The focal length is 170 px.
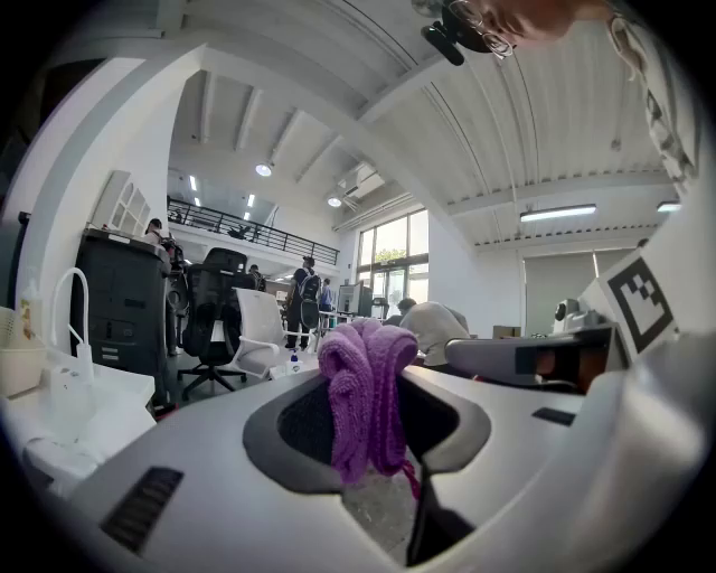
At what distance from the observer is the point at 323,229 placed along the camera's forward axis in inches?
284.08

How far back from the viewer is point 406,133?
1.336 meters

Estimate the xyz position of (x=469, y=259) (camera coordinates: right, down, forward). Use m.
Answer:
(2.728, -0.675, 3.816)

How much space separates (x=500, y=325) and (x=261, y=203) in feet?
28.664

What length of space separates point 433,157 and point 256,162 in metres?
6.308

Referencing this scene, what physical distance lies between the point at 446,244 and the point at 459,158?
3027 mm

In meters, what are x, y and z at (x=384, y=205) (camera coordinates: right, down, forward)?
(0.799, -2.745, 5.418)

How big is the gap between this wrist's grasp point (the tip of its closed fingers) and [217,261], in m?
1.318

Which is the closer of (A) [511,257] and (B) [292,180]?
(A) [511,257]

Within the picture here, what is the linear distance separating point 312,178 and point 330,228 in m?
2.324

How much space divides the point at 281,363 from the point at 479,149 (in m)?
2.656

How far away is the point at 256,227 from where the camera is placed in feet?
18.185

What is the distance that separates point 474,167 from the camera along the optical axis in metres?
1.542

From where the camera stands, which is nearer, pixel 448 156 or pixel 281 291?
pixel 448 156

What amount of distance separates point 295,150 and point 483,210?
584.3 cm

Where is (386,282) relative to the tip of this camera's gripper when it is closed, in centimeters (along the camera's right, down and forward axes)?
(90.0, -16.9, 580.8)

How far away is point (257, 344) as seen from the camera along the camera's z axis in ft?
2.752

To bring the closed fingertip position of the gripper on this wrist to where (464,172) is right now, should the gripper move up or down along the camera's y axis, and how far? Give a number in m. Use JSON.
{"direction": "up", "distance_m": 1.476}

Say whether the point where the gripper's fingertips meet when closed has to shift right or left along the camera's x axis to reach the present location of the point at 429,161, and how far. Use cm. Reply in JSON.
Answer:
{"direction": "right", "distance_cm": 79.2}

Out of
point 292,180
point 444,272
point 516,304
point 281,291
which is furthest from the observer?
point 281,291

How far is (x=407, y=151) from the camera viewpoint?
5.089ft

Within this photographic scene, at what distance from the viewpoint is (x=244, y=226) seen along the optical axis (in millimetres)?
5217

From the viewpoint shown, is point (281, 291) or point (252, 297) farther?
point (281, 291)

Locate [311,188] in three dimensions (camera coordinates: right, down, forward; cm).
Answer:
(-200.6, -397.6, 621.6)

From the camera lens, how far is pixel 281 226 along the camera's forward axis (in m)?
6.224

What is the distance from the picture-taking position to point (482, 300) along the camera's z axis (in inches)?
138.07

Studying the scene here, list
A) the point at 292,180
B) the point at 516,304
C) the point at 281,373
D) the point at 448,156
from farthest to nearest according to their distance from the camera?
the point at 292,180 → the point at 516,304 → the point at 448,156 → the point at 281,373
